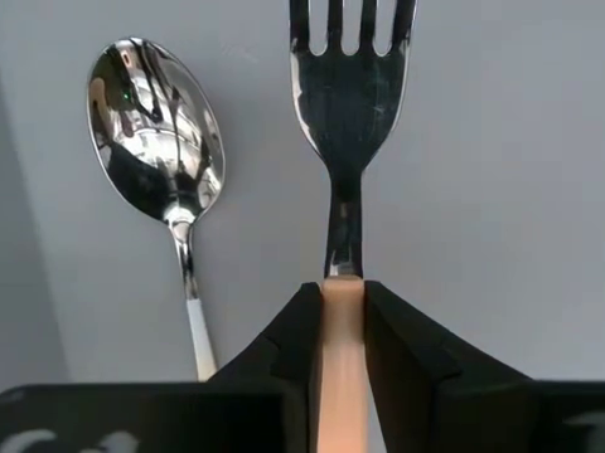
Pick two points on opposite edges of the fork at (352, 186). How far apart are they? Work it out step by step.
Actual span ≈ 5.3 cm
Edge pixels: (352, 54), (352, 274)
Span in the image = 274 - 54 = 220 px
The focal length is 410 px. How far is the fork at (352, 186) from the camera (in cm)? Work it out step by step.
Depth = focal length × actual span / span in the image = 410 × 5.3 / 220 = 9.9 cm
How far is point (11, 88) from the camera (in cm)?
12.7
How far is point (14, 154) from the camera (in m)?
0.132
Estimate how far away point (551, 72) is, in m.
0.141
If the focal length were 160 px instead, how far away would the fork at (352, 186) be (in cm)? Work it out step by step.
Depth = focal length × actual span / span in the image = 160 × 5.3 / 220 = 3.9 cm
